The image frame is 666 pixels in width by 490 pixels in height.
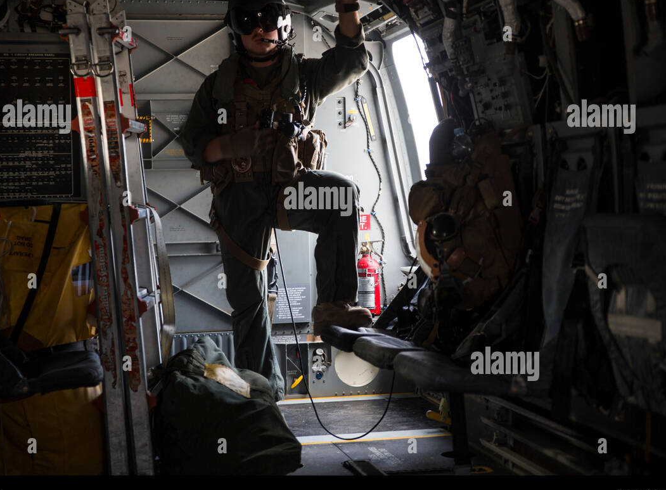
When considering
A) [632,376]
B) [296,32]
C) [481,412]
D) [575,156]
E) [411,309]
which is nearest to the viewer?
[632,376]

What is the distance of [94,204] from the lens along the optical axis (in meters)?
3.61

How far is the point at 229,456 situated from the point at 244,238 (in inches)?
55.1

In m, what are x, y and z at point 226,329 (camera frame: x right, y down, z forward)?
(-0.98, 0.78, 6.25)

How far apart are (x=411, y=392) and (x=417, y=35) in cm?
303

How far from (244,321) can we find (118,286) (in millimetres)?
1037

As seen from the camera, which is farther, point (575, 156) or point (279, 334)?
point (279, 334)

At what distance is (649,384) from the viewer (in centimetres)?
261

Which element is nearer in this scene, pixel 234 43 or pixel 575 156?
pixel 575 156

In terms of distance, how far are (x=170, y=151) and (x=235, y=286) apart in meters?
2.17

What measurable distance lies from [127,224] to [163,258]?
563 mm

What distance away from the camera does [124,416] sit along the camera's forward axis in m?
3.62

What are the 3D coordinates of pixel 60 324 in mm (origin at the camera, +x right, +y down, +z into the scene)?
(-1567, 459, 3883)

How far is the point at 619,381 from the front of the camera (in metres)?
2.77

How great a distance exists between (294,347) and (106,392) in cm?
272

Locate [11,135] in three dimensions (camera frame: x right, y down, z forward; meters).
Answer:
(-1.95, -0.67, 4.07)

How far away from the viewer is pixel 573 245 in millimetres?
3019

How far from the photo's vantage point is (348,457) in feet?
14.0

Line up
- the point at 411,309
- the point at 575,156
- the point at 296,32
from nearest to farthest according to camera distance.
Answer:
1. the point at 575,156
2. the point at 411,309
3. the point at 296,32

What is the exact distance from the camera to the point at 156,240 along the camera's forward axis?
4.15m

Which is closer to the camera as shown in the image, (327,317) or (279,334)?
(327,317)

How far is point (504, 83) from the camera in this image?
3.97m

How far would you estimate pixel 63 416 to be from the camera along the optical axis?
3582 mm
